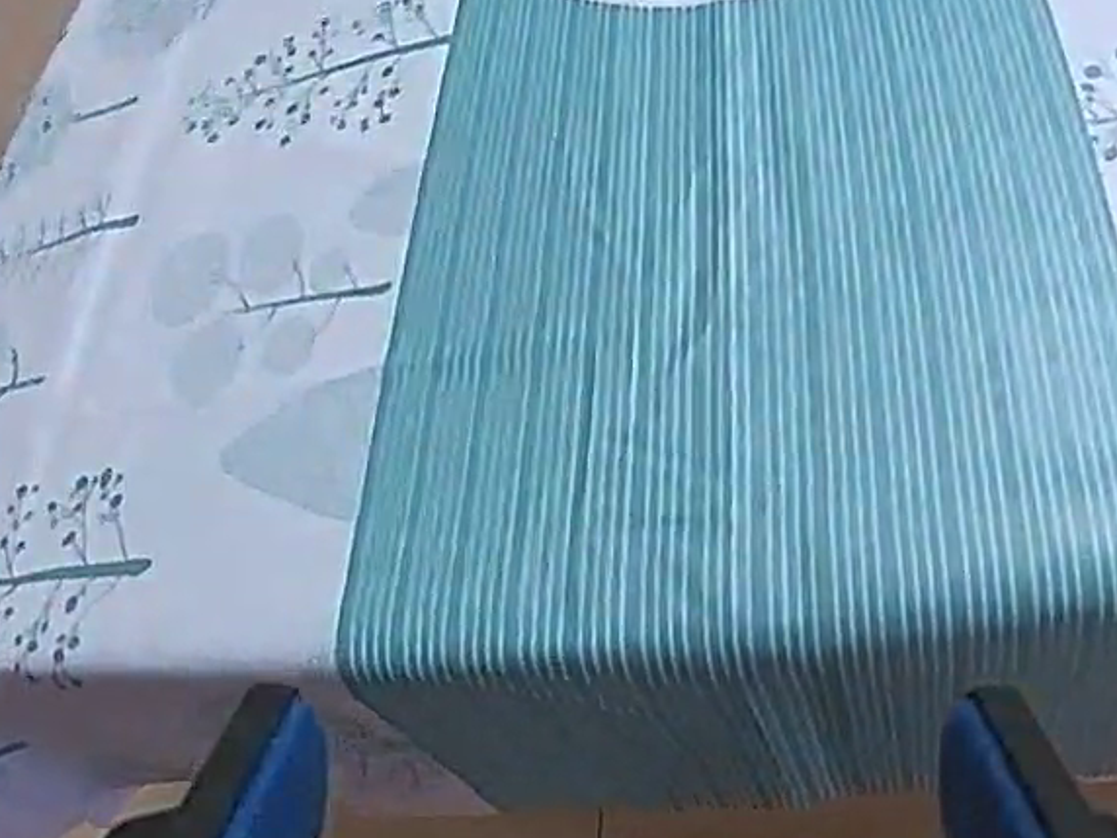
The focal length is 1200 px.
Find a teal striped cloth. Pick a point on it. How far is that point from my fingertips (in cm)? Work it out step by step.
Where the fingertips would meet: pixel (640, 721), depth ≈ 12.9 cm
Teal striped cloth: pixel (774, 417), depth ≈ 32.2 cm
Ahead = object depth - fingertip depth = 32.2 - 12.9 = 19.3 cm
Right of the fingertips ≈ 3.8 cm
Down from the fingertips ≈ -3.0 cm
Distance = √(ahead² + right² + down²) = √(19.3² + 3.8² + (-3.0)²) = 19.9 cm
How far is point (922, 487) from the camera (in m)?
0.298
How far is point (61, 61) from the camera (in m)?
0.542
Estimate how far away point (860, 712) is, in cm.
31.6
